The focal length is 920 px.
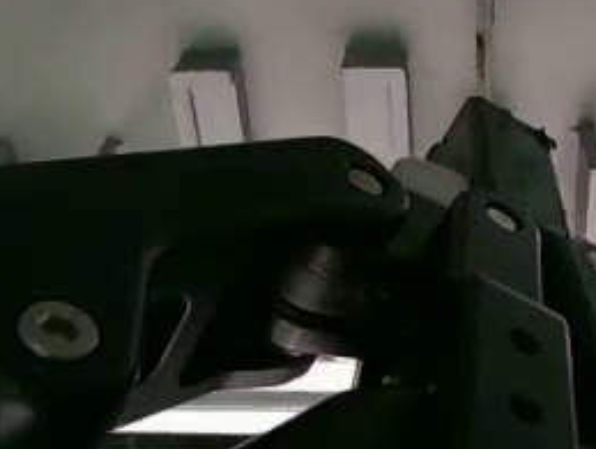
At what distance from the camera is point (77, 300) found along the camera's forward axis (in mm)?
81

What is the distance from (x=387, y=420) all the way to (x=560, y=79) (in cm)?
18.5

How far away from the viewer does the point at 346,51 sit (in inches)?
10.02

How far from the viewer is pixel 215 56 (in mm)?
260

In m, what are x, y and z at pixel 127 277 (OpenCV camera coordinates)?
(-0.015, 0.005, 0.085)

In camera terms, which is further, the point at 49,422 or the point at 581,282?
the point at 581,282

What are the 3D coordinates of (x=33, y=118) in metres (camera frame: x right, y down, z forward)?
(-0.077, -0.032, 0.283)

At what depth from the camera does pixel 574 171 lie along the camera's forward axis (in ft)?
0.86

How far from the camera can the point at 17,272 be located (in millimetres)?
81

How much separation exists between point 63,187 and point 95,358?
23mm

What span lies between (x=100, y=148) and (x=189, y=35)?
4.8 centimetres

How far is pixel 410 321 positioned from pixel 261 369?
19 millimetres

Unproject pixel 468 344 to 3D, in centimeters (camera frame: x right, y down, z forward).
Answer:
(1.7, 1.2, 8.9)

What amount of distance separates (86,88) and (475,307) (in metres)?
0.20

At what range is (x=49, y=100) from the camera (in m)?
0.28

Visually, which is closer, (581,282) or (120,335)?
(120,335)

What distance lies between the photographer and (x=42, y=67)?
0.27m

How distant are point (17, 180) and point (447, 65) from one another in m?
0.18

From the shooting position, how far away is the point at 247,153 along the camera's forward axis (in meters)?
0.11

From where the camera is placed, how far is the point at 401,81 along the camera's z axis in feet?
0.80
